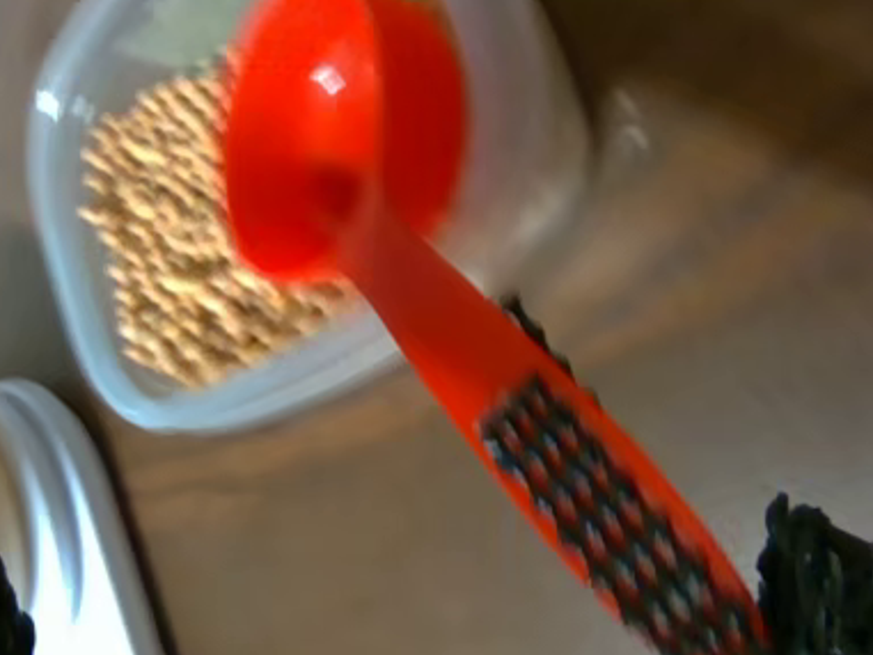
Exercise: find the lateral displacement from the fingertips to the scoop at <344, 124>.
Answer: 0.006 meters to the left
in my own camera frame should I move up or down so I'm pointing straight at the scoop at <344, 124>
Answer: up
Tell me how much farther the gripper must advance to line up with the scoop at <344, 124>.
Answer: approx. 0.103 meters
